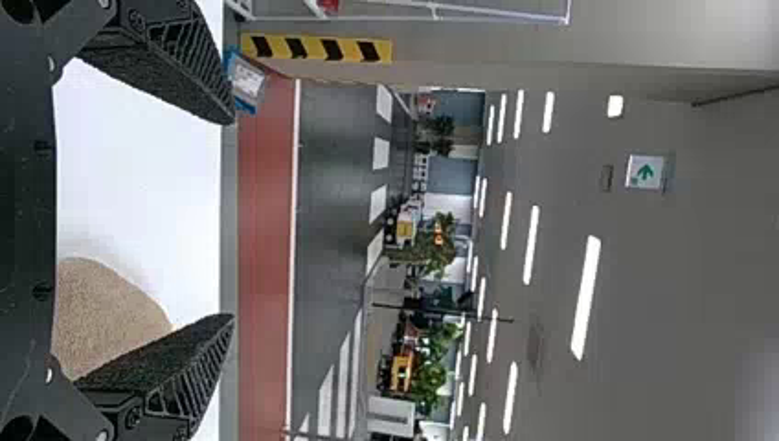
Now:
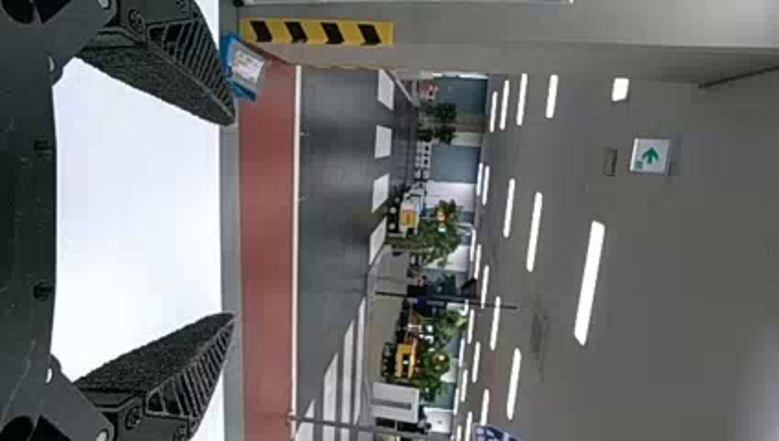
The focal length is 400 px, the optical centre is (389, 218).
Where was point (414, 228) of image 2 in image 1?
[411, 240]
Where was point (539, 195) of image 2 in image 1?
[536, 209]
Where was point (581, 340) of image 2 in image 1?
[578, 355]
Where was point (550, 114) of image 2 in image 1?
[546, 129]
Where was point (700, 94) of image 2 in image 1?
[693, 113]
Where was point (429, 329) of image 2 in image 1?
[425, 342]
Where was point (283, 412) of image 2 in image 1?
[278, 427]
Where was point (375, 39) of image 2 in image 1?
[374, 56]
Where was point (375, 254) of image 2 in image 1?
[372, 265]
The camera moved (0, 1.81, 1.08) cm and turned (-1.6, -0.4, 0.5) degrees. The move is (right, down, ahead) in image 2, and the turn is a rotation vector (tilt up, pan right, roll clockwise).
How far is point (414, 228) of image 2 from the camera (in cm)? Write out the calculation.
Match in image 1: (411, 240)
Lens distortion: small
Without the rotation = (411, 240) rotated by (1.6, 0.4, -0.5) degrees = (414, 229)
Parallax in y = 229 - 228 = 1 px, too small to triangulate
Depth ≈ 915.7 cm
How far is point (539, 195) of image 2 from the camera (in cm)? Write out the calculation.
Match in image 1: (536, 209)
Lens distortion: small
Without the rotation = (536, 209) rotated by (1.6, 0.4, -0.5) degrees = (539, 196)
Parallax in y = 196 - 195 = 1 px, too small to triangulate
Depth ≈ 627.2 cm
